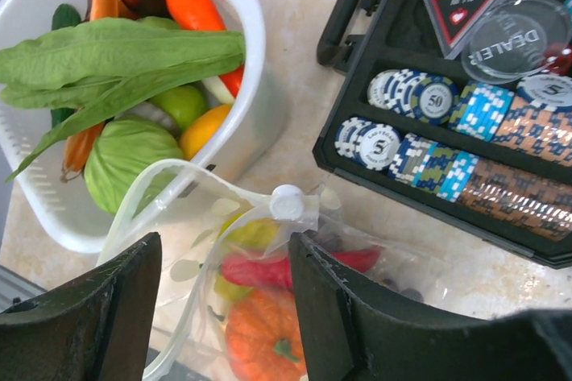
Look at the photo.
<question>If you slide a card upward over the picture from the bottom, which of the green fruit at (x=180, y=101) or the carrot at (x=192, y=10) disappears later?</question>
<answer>the carrot</answer>
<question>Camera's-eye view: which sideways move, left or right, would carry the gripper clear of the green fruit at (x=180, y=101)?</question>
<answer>right</answer>
